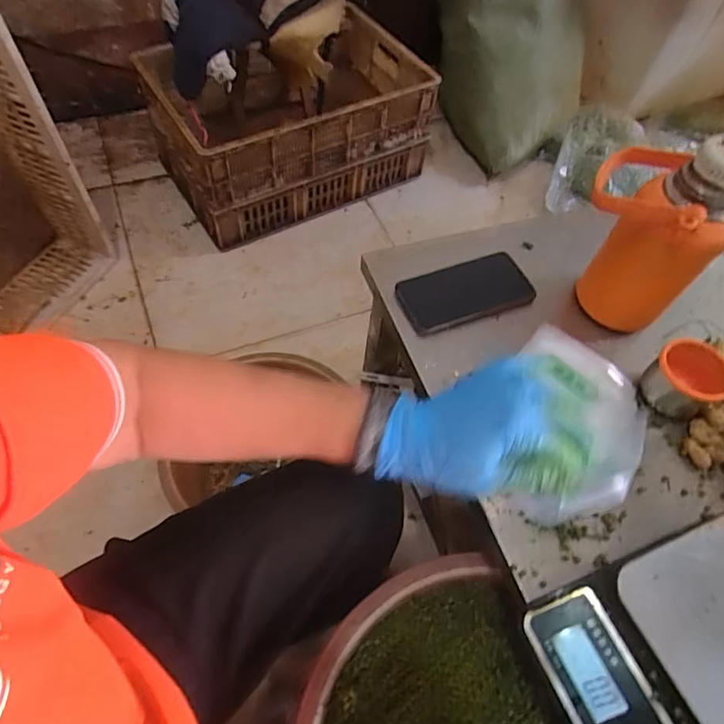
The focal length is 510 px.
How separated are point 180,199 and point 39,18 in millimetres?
601

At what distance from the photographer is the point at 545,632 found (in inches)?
15.45

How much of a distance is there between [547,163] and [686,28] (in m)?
0.492

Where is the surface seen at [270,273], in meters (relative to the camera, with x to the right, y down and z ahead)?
(-0.225, -0.213, 1.230)

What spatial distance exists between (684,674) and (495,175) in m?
1.336

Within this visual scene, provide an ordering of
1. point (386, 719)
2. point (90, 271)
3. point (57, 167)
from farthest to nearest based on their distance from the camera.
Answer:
point (90, 271)
point (57, 167)
point (386, 719)

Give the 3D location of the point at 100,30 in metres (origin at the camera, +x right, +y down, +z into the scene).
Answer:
(-0.704, -0.889, 1.375)

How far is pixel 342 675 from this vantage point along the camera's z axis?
46.2 centimetres

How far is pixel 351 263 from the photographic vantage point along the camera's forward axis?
4.123 feet

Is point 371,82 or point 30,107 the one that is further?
point 371,82

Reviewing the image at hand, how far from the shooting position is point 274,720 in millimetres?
529

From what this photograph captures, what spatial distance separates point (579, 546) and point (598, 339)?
0.837ft

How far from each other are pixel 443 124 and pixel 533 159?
0.347m

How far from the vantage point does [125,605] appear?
1.392 feet

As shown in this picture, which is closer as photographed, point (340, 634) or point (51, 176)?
point (340, 634)

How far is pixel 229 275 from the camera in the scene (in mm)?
1209

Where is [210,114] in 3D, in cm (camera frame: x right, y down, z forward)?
(-42.4, -68.8, 142.6)

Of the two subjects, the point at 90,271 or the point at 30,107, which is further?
the point at 90,271

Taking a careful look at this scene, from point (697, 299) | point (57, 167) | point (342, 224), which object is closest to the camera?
point (697, 299)

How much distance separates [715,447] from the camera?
51.4 centimetres

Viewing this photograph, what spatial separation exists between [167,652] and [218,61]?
97.3 cm

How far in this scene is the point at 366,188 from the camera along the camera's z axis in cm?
140.3

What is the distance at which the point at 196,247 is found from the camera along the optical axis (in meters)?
1.268
